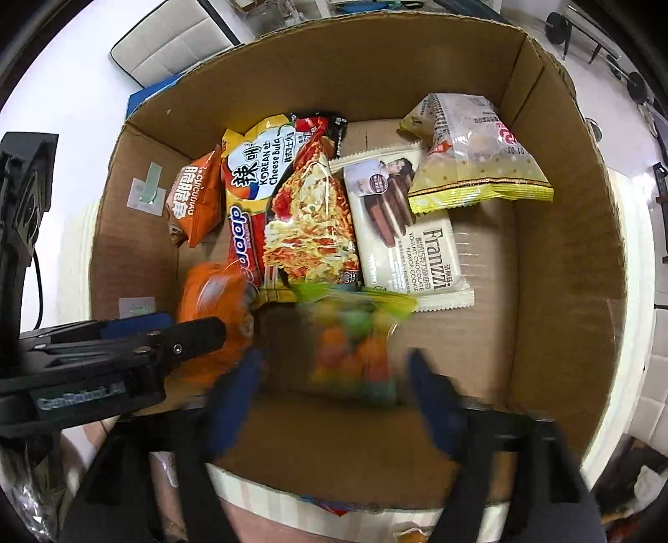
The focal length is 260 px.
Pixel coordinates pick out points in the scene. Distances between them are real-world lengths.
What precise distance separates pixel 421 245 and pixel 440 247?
0.012 metres

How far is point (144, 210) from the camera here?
199mm

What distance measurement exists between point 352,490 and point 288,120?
0.845 ft

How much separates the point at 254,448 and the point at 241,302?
9.6 centimetres

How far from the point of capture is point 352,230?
174 millimetres

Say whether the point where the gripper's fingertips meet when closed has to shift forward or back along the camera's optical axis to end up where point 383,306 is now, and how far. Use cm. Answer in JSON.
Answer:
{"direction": "forward", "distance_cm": 3.2}

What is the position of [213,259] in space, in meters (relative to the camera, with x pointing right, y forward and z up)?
(-0.117, 0.235, 0.024)

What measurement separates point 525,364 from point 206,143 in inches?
13.79

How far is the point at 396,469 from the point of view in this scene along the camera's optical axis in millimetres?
103

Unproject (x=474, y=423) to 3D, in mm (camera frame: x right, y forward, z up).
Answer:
(44, 62, -43)

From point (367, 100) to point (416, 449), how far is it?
247mm

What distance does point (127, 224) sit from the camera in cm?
18.3

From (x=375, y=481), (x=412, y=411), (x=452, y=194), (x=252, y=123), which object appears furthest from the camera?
(x=252, y=123)

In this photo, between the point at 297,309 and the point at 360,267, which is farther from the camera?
the point at 297,309

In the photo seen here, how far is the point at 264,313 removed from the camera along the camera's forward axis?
0.219 meters

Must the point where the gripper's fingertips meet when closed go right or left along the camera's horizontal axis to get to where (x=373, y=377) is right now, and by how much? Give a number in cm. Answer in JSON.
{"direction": "right", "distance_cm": 2.7}

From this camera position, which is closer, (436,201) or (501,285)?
(436,201)

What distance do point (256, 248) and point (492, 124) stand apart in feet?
0.585

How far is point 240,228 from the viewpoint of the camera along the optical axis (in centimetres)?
18.0

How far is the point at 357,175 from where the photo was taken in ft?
0.543

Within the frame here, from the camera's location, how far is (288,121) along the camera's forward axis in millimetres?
187

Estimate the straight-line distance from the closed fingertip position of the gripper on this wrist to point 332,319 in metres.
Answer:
0.044

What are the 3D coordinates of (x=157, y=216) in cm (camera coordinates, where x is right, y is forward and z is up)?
(-18.0, 21.5, 6.9)

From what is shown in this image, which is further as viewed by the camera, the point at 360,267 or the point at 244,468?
the point at 360,267

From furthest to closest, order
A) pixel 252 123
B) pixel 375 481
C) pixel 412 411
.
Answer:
pixel 252 123, pixel 412 411, pixel 375 481

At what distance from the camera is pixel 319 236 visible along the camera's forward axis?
0.173 meters

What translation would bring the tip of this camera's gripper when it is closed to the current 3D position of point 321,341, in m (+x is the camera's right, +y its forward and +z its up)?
(-0.008, 0.047, -0.004)
